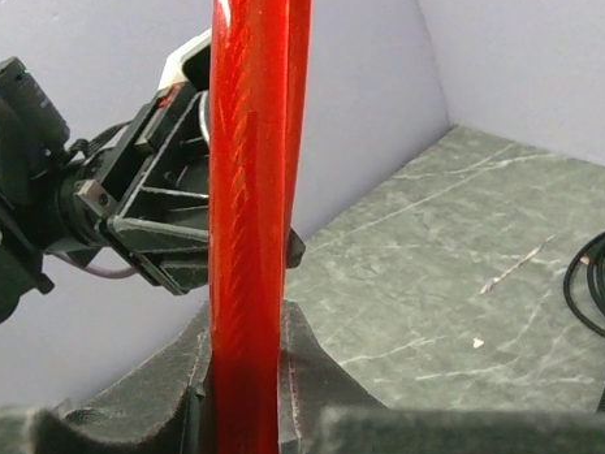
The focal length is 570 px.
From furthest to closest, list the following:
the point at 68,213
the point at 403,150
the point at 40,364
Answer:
1. the point at 403,150
2. the point at 40,364
3. the point at 68,213

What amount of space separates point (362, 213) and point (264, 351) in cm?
71.5

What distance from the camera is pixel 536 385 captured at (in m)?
0.50

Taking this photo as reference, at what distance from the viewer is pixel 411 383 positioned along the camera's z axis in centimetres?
55.4

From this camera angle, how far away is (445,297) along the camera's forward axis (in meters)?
0.62

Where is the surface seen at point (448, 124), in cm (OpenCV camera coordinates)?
(22.9, -16.2, 90.5)

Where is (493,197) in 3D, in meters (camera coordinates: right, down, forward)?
(0.237, -0.037, 0.714)

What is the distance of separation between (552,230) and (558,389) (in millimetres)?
203

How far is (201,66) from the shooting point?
1.093 feet

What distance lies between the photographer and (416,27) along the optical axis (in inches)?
32.44

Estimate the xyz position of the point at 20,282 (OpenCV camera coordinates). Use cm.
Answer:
(-17.3, 3.4, 33.7)

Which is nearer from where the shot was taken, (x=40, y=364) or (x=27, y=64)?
(x=27, y=64)

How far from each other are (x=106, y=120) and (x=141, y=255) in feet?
1.47

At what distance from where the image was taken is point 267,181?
0.10 metres

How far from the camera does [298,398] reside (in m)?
0.08

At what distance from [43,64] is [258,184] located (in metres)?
0.62

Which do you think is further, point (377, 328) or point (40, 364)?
point (40, 364)

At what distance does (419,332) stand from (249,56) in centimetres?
54.2

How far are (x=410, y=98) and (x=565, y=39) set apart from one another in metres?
0.27

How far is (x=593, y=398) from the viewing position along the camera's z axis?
1.533ft

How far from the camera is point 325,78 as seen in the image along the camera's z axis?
784 mm

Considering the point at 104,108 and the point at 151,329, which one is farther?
the point at 151,329

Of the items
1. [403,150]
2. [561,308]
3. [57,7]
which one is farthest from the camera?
[403,150]
